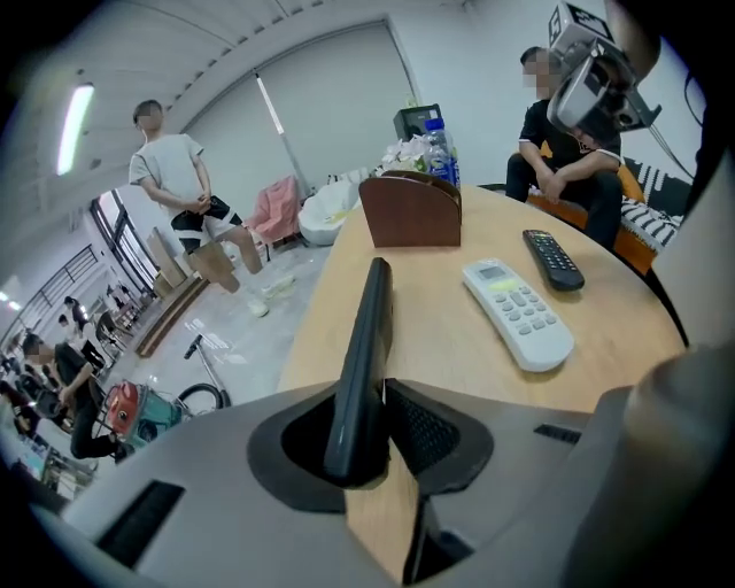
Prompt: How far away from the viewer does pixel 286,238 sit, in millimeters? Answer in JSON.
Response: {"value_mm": 2389}

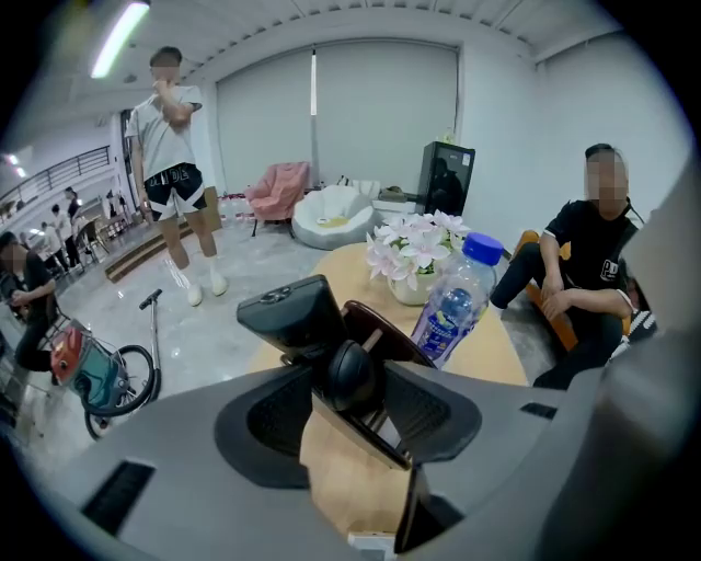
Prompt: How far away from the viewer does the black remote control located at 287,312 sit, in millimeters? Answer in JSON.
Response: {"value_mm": 73}

